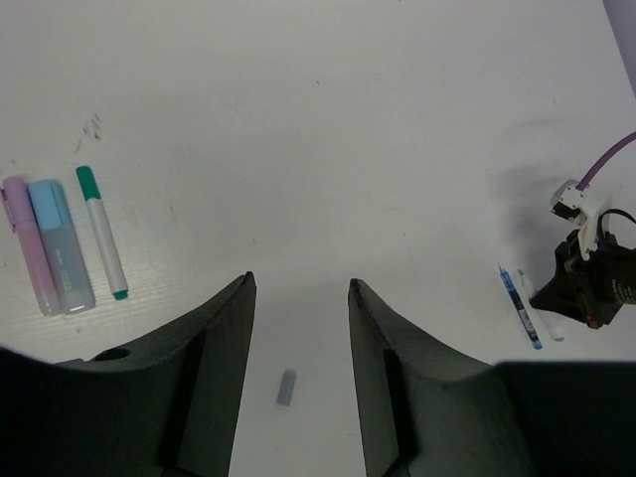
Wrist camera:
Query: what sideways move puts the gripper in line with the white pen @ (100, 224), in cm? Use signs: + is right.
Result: -19.2
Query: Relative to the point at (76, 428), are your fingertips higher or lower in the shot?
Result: higher
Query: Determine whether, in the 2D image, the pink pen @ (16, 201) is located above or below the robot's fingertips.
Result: above
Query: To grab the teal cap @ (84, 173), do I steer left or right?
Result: left
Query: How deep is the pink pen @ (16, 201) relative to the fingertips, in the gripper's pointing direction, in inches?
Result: 5.6
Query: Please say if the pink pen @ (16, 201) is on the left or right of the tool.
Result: left
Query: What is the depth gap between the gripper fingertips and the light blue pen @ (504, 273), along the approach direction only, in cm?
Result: 21.3
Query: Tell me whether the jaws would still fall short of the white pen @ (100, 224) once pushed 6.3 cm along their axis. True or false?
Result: true
